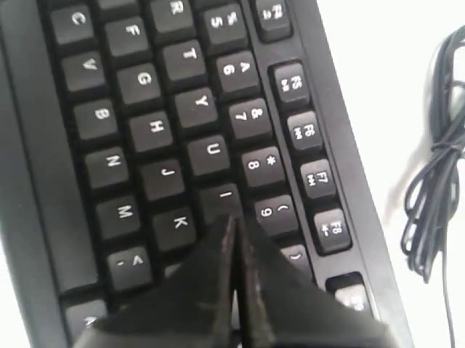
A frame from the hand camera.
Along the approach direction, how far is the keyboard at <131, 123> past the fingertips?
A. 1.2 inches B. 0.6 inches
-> A
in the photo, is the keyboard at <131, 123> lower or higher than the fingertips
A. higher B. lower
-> A
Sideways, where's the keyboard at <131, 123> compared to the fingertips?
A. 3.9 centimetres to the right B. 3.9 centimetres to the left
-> B
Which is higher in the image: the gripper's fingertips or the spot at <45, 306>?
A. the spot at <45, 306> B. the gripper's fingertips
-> B
